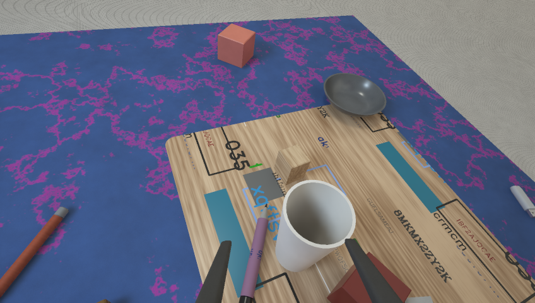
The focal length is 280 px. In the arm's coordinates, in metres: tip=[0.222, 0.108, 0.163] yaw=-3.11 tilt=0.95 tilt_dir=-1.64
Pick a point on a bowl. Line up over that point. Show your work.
Bowl: pixel (354, 95)
Where the gripper would land if lowered straight down: (259, 295)
Error right in the image ≈ 0.183 m
Error up in the image ≈ 0.351 m
Image right, in the arm's axes = (cos(yaw), sin(yaw)) = (cos(-3.11), sin(-3.11)) = (-1.000, -0.032)
Image up, in the arm's axes = (-sin(yaw), cos(yaw)) = (0.032, -1.000)
Move = error right × image right + error up × image up = 0.183 × (-1.000, -0.032) + 0.351 × (0.032, -1.000) = (-0.172, -0.357) m
New position = tip + move = (0.222, 0.108) + (-0.172, -0.357) = (0.050, -0.249) m
Length of the move = √((-0.172)² + (-0.357)²) = 0.396 m
Lined up before the move (within 0.02 m)? 0.396 ≥ 0.02, so no
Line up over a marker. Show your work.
Marker: pixel (254, 259)
Where the gripper would land if lowered straight down: (259, 295)
Error right in the image ≈ -0.008 m
Error up in the image ≈ 0.034 m
Image right, in the arm's axes = (cos(yaw), sin(yaw)) = (cos(-3.11), sin(-3.11)) = (-1.000, -0.032)
Image up, in the arm's axes = (-sin(yaw), cos(yaw)) = (0.032, -1.000)
Move = error right × image right + error up × image up = -0.008 × (-1.000, -0.032) + 0.034 × (0.032, -1.000) = (0.009, -0.034) m
New position = tip + move = (0.222, 0.108) + (0.009, -0.034) = (0.231, 0.074) m
Length of the move = √(0.009² + (-0.034)²) = 0.035 m
Lined up before the move (within 0.02 m)? 0.035 ≥ 0.02, so no
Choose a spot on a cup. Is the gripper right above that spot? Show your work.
Cup: pixel (314, 223)
Where the gripper would land if lowered straight down: (259, 295)
Error right in the image ≈ 0.058 m
Error up in the image ≈ 0.067 m
Image right, in the arm's axes = (cos(yaw), sin(yaw)) = (cos(-3.11), sin(-3.11)) = (-1.000, -0.032)
Image up, in the arm's axes = (-sin(yaw), cos(yaw)) = (0.032, -1.000)
Move = error right × image right + error up × image up = 0.058 × (-1.000, -0.032) + 0.067 × (0.032, -1.000) = (-0.056, -0.069) m
New position = tip + move = (0.222, 0.108) + (-0.056, -0.069) = (0.166, 0.039) m
Length of the move = √((-0.056)² + (-0.069)²) = 0.089 m
Lined up (within 0.02 m)? 0.089 ≥ 0.02, so no
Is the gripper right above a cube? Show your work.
Cube: pixel (357, 289)
Where the gripper would land if lowered straight down: (259, 295)
Error right in the image ≈ 0.088 m
Error up in the image ≈ -0.004 m
Image right, in the arm's axes = (cos(yaw), sin(yaw)) = (cos(-3.11), sin(-3.11)) = (-1.000, -0.032)
Image up, in the arm's axes = (-sin(yaw), cos(yaw)) = (0.032, -1.000)
Move = error right × image right + error up × image up = 0.088 × (-1.000, -0.032) + (-0.004) × (0.032, -1.000) = (-0.088, 0.001) m
New position = tip + move = (0.222, 0.108) + (-0.088, 0.001) = (0.134, 0.109) m
Length of the move = √((-0.088)² + 0.001²) = 0.088 m
Lined up (within 0.02 m)? 0.088 ≥ 0.02, so no
